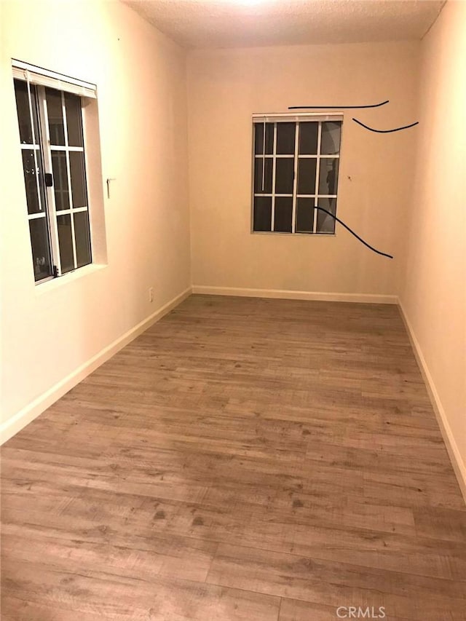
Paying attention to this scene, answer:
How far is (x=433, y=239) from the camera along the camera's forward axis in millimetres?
3510

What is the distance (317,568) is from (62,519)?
105 centimetres

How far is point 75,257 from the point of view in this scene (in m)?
3.49

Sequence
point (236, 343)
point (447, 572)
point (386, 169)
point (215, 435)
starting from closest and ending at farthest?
point (447, 572), point (215, 435), point (236, 343), point (386, 169)

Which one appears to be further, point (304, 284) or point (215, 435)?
point (304, 284)

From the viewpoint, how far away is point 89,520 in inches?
82.6

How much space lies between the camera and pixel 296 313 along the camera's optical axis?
4969 mm

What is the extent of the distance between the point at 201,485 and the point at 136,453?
1.44 ft

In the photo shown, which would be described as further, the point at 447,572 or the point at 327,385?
the point at 327,385

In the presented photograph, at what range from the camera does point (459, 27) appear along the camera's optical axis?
303 centimetres

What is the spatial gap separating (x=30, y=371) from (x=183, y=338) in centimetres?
156

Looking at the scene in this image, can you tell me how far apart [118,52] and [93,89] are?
48 centimetres

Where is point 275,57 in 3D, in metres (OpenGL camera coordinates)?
(0.41, 2.44, -4.92)

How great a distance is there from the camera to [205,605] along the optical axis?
1.70m

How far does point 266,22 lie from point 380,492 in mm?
3651

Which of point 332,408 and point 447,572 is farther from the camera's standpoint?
point 332,408

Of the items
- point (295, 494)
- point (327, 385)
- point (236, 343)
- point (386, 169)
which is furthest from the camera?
point (386, 169)

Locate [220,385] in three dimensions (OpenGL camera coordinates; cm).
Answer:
(-8, -49, -334)

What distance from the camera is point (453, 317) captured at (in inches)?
106

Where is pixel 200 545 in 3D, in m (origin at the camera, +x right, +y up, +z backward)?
(-0.12, -0.90, -1.96)

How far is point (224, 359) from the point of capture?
3781 mm

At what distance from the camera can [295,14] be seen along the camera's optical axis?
3898 mm

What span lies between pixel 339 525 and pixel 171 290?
11.0 ft
